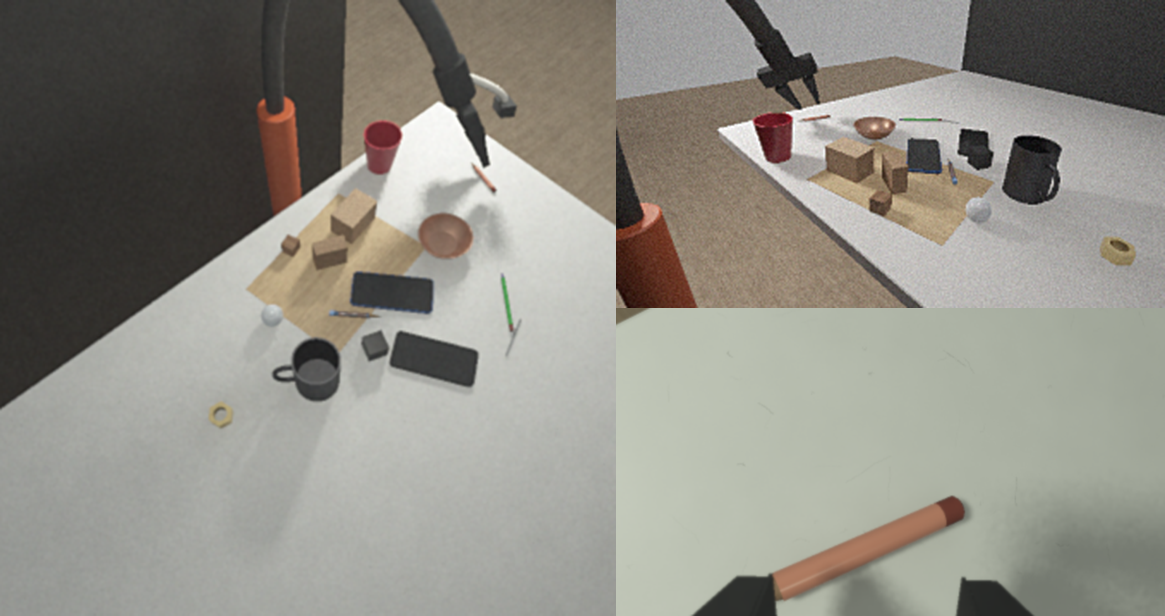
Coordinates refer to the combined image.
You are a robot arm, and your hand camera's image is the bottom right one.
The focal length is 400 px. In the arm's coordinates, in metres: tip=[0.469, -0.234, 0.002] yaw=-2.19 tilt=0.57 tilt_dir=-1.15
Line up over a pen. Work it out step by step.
Pen: pixel (866, 548)
Spot straight below the gripper: (826, 578)
Offset right in the picture ≈ 0.011 m
Offset up in the picture ≈ 0.012 m
Picture right, in the arm's axes = (cos(yaw), sin(yaw)) = (cos(-2.19), sin(-2.19)) = (-0.580, -0.814)
Picture up, in the arm's axes = (-sin(yaw), cos(yaw)) = (0.814, -0.580)
Move = offset right · picture right + offset up · picture up = 0.011 · (-0.580, -0.814) + 0.012 · (0.814, -0.580) = (0.003, -0.016) m
Goal = tip + move = (0.469, -0.234) + (0.003, -0.016) = (0.472, -0.250) m
Length of the move = √(0.003² + (-0.016)²) = 0.016 m
Lined up already (within 0.02 m)? 0.016 < 0.02, so yes
